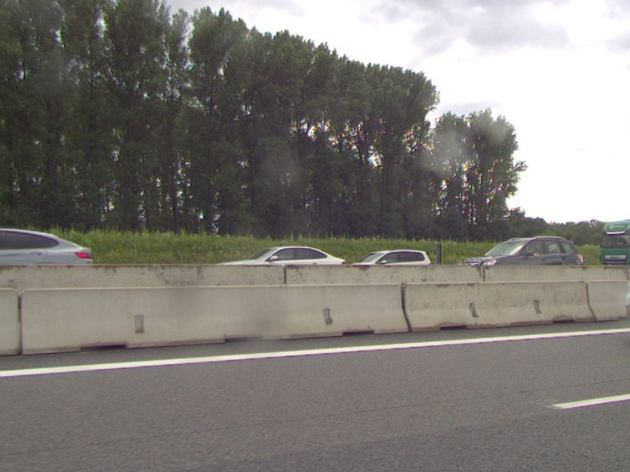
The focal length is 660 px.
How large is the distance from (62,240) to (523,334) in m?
10.3

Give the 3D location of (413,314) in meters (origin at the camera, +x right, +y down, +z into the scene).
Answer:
(1.70, 1.30, 11.35)

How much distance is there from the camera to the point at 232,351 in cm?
844

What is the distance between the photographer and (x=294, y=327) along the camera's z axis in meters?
10.2

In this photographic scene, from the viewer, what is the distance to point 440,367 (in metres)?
7.57

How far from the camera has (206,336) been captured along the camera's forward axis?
9.53m

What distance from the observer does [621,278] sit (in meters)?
8.72

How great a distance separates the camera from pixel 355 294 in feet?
35.9

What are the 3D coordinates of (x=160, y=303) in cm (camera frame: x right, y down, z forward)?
(-219, 91, 939)

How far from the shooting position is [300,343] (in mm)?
9127

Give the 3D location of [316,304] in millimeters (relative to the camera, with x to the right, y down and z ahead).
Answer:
(28, 1051, 10591)

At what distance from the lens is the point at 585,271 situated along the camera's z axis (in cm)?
913

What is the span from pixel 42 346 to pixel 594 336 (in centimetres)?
797

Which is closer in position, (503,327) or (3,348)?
(3,348)

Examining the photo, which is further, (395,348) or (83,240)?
(83,240)

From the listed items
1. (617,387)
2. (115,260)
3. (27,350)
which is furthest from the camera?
(115,260)

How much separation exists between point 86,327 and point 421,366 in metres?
4.43

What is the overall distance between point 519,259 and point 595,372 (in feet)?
38.2

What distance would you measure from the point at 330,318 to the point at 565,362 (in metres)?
3.81

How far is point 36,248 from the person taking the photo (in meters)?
14.7

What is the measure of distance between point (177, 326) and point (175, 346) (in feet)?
2.43

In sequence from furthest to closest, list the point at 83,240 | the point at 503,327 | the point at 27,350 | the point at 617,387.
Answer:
1. the point at 83,240
2. the point at 503,327
3. the point at 27,350
4. the point at 617,387

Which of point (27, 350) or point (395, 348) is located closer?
point (27, 350)
